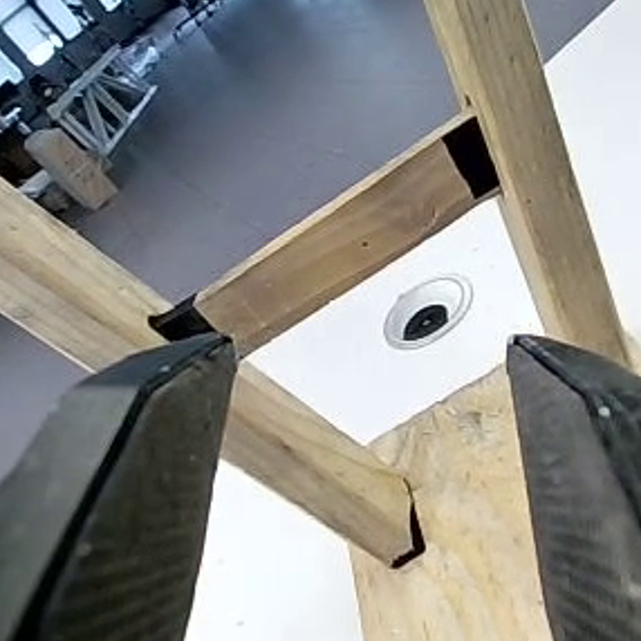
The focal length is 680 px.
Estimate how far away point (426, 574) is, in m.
0.233
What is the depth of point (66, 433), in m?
0.068
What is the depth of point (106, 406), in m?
0.071
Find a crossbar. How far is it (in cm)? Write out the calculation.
Position in the image: (344, 231)
Endpoints: (332, 204), (377, 271)
Size in the image = √((377 − 332)² + (271 − 204)²) = 81 px
Physical size ≈ 2.1 cm
Distance from the camera = focal length × physical size ÷ size in the image = 680 × 2.1 ÷ 81 = 17.6 cm
